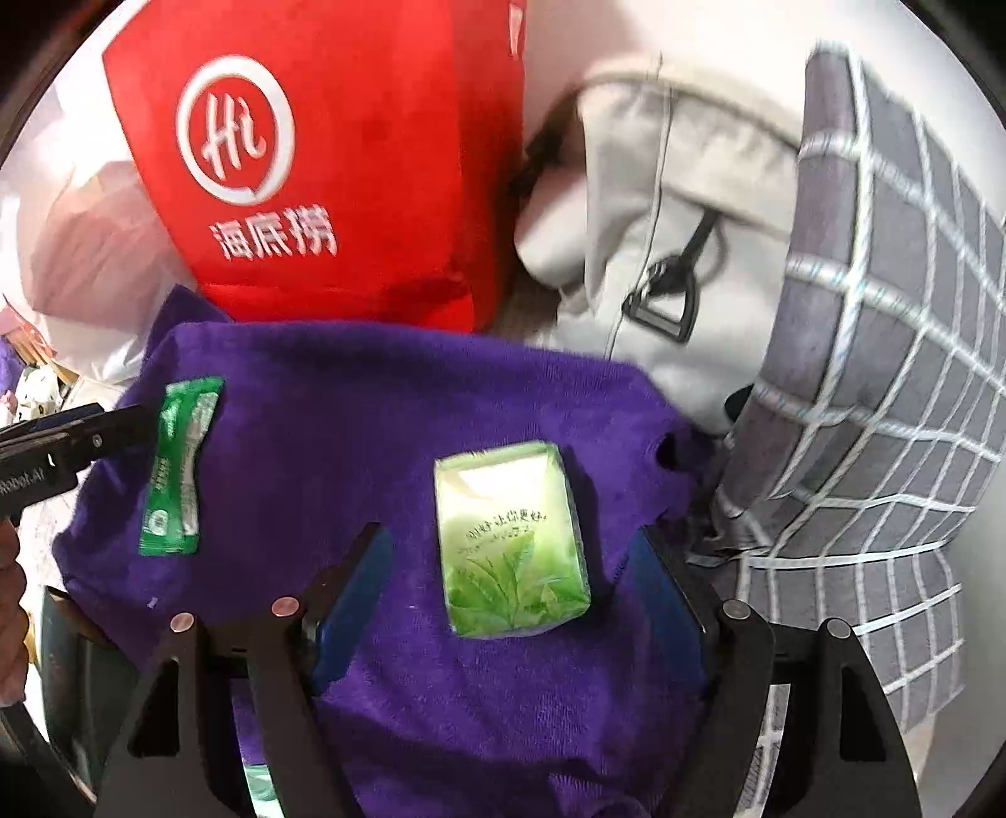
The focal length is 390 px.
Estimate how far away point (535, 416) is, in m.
0.191
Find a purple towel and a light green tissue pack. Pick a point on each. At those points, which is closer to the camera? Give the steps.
Purple towel: pixel (333, 421), depth: about 19.8 cm
Light green tissue pack: pixel (511, 546), depth: about 14.5 cm
Depths: 14.5 < 19.8
Closer to the camera: light green tissue pack
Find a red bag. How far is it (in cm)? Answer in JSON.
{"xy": [326, 155], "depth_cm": 11.9}
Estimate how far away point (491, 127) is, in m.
0.138
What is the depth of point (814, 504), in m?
0.124
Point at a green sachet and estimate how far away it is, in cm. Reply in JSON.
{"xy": [187, 404], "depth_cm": 19.3}
